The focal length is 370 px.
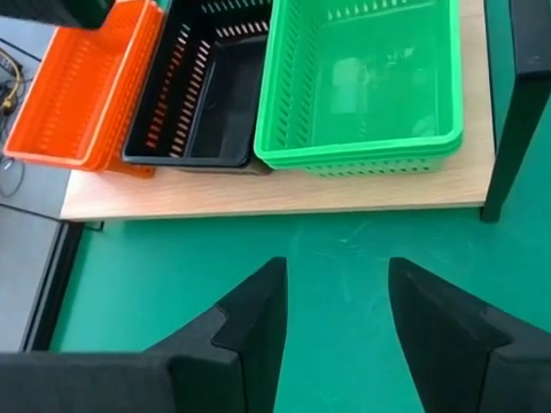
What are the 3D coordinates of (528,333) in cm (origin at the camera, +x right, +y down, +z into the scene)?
(4.2, 2.1, 5.7)

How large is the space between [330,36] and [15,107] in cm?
245.2

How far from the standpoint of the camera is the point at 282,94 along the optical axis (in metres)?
0.25

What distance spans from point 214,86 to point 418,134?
19.8cm

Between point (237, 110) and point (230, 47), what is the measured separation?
0.232ft

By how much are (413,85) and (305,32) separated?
3.63 inches

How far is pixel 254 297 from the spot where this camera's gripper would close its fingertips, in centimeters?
3.9

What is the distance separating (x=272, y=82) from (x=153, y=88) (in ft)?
0.41

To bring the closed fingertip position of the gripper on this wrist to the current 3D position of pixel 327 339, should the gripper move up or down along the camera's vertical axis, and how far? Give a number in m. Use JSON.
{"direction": "down", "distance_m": 0.081}

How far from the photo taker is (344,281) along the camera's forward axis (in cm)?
28.8

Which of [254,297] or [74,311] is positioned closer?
[254,297]

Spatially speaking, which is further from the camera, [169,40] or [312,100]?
[169,40]

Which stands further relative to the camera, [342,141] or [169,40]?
[169,40]

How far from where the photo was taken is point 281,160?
0.22 metres

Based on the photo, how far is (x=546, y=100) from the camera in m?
0.11

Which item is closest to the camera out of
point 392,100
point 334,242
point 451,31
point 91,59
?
point 451,31

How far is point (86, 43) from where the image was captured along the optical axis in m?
0.38

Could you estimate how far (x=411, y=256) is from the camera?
0.27 meters

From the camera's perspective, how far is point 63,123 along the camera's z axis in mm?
376

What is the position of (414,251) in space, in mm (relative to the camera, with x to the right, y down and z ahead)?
(105, 34, 271)

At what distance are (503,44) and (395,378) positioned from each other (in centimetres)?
27.3

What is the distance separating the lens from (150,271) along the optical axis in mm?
382

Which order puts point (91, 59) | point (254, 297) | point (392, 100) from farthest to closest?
point (91, 59), point (392, 100), point (254, 297)

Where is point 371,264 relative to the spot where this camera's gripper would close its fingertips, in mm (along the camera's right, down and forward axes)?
(55, 25, 174)

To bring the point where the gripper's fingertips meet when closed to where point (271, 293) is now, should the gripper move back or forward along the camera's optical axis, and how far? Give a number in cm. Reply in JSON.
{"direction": "back", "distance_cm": 2.9}

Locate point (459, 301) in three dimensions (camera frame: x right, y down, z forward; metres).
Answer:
(0.036, 0.019, 0.070)

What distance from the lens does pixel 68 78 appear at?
0.38 metres
